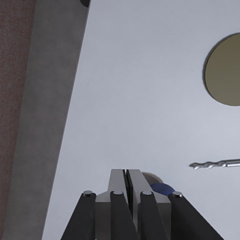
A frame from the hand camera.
How far is the coaster at <238, 70> from where the picture was taken?
[a] 455mm
[b] 288mm
-> b
Depth order question: does the spot at pixel <235, 6> come after the spot at pixel <22, 207> going away from the camera?
[a] Yes
[b] No
-> b
Give me the depth of the spot at pixel <17, 229>.
[a] 1117mm
[b] 2360mm
-> a
Tell me which of the spot at pixel <209, 197> and the spot at pixel <142, 34> is more distant from the lens.
[a] the spot at pixel <209, 197>
[b] the spot at pixel <142, 34>
-> a
How much distance separates the camera from the spot at pixel <198, 182>?
[a] 337mm
[b] 1019mm
[c] 193mm
[d] 586mm
-> a
Length of the straight line joining the spot at pixel <235, 6> and the coaster at <238, 70>?
[a] 44mm
[b] 85mm
-> b
